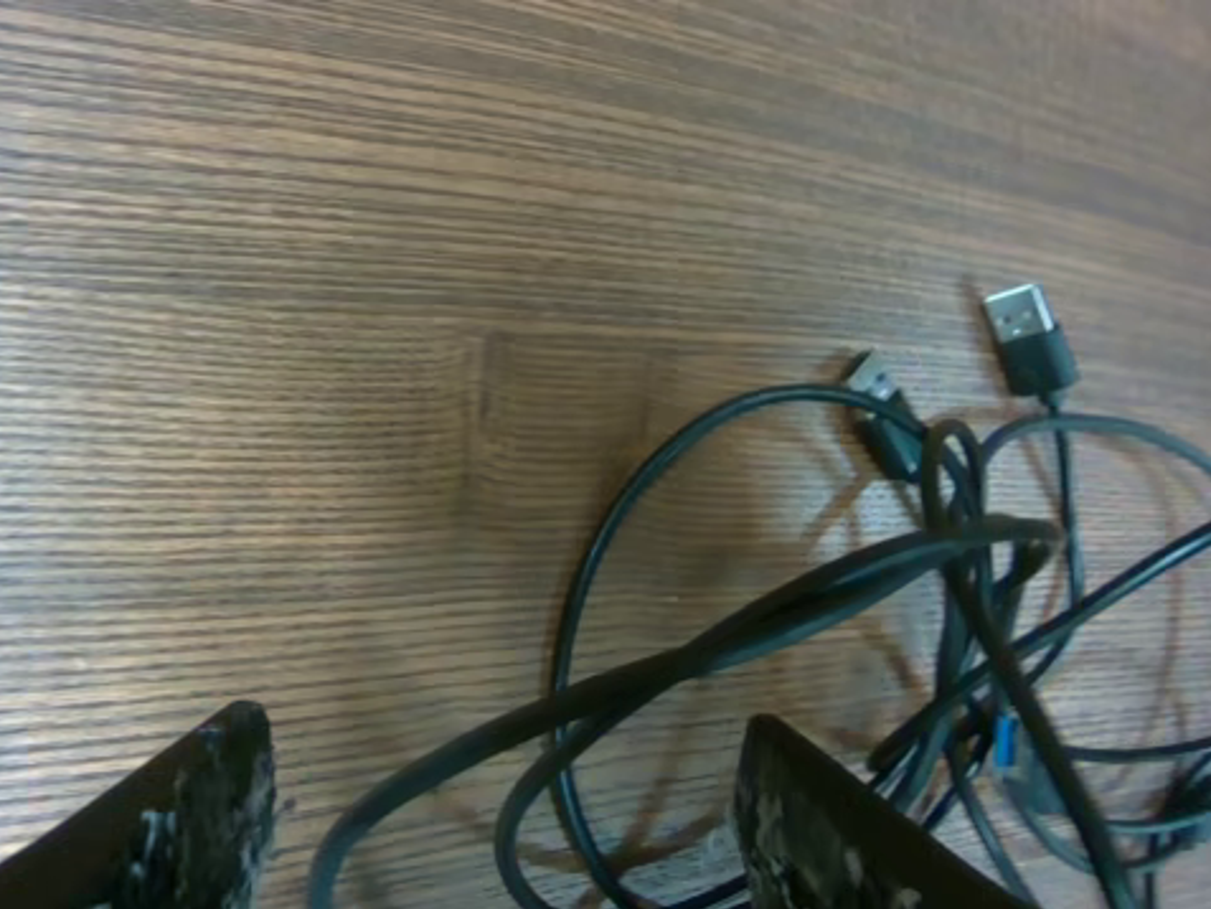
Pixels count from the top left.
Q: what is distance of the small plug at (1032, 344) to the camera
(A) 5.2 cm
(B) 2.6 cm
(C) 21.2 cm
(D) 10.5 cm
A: (C)
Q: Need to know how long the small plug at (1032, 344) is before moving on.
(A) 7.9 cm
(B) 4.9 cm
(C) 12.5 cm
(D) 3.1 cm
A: (D)
